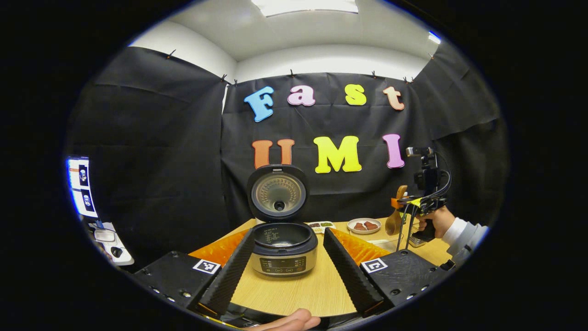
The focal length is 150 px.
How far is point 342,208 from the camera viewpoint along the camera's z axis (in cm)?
99.2

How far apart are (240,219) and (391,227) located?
1.02 meters

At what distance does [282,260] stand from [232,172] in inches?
34.55

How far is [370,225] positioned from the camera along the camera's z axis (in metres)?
0.71

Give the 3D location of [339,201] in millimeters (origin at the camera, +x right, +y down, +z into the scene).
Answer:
(336, 283, 998)

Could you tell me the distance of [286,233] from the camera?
0.52 metres

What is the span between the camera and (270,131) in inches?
42.96

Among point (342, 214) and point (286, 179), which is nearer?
point (286, 179)

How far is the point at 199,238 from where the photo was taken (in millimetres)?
772

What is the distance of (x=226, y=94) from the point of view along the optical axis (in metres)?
1.09

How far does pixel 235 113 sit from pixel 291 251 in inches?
46.71

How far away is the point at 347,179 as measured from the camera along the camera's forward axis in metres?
1.01

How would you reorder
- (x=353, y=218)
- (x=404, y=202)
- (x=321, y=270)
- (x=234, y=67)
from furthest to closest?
(x=234, y=67), (x=353, y=218), (x=321, y=270), (x=404, y=202)

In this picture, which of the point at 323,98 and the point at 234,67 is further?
the point at 234,67

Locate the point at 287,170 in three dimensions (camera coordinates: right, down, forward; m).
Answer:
(-0.018, 0.015, 0.474)

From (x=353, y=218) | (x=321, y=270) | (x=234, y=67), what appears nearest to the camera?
(x=321, y=270)

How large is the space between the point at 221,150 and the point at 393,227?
1.20 meters

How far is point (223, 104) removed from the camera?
1086 mm

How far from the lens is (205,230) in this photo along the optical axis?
834mm

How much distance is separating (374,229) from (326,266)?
1.288ft

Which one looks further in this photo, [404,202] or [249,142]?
[249,142]

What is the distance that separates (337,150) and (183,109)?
116.4 cm

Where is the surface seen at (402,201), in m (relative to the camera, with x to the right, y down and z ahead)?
(0.309, 0.110, 0.318)
